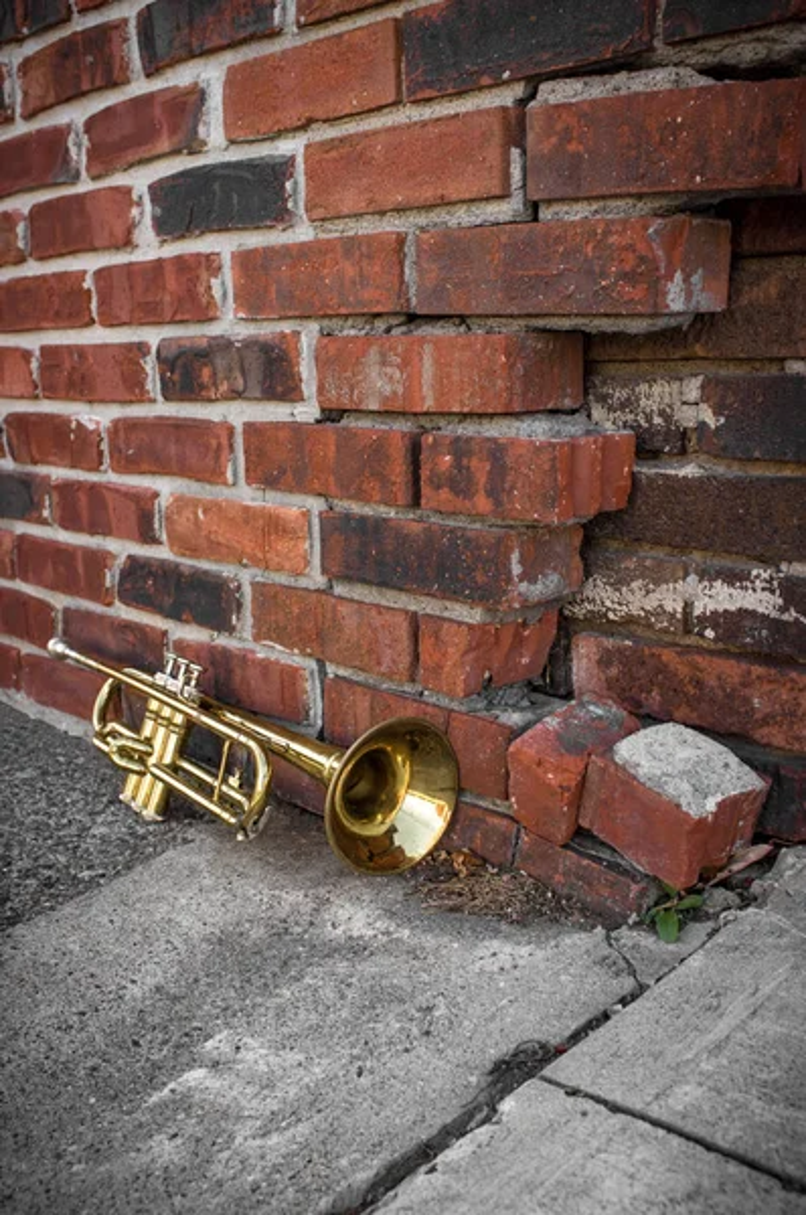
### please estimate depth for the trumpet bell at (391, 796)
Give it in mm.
About 1259 millimetres from the camera.

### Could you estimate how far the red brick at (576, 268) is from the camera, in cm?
It's about 111.6 centimetres away.

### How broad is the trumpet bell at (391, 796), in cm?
It's about 11.7 centimetres across.

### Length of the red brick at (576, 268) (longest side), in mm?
around 202 millimetres

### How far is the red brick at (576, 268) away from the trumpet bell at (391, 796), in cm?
approx 40.8 centimetres

